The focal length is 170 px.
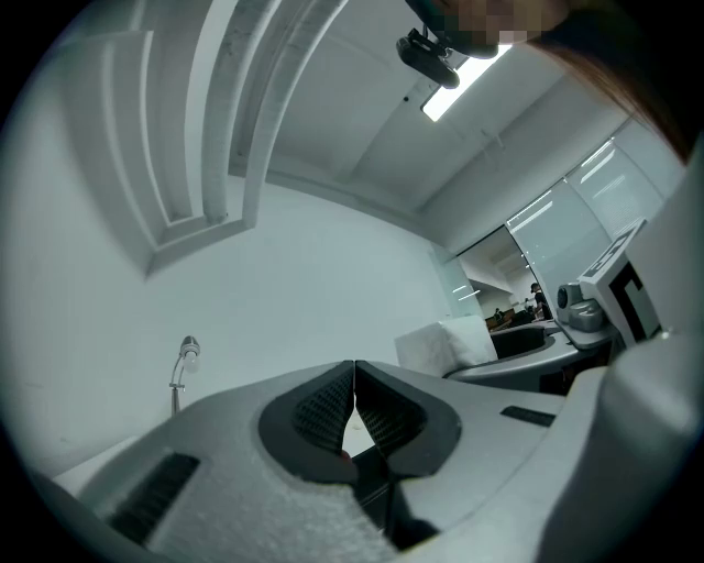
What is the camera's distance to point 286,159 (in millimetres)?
1734

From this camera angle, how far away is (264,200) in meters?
1.08

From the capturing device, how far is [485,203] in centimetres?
201.3

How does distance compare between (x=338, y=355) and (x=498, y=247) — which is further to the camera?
(x=498, y=247)

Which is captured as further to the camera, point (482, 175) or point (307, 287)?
point (482, 175)

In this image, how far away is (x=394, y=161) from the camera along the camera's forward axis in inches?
83.52

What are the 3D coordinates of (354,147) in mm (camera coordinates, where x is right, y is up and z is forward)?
(39, 1658, 1751)

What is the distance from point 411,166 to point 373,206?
945mm

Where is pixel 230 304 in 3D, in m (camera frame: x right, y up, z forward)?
(-0.570, -0.111, 0.677)

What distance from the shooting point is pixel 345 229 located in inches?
54.05

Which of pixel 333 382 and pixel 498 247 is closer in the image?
pixel 333 382

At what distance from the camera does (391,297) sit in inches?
48.78

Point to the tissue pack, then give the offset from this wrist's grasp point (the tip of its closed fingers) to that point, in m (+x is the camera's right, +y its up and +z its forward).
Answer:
(446, 343), offset (0.058, 0.009, -0.007)

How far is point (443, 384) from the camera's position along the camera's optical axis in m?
0.07

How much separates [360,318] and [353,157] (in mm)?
2014

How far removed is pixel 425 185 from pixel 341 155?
62.16 inches

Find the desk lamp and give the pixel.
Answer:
(190, 346)

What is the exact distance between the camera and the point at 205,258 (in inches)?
27.39

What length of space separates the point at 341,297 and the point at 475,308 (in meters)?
1.95
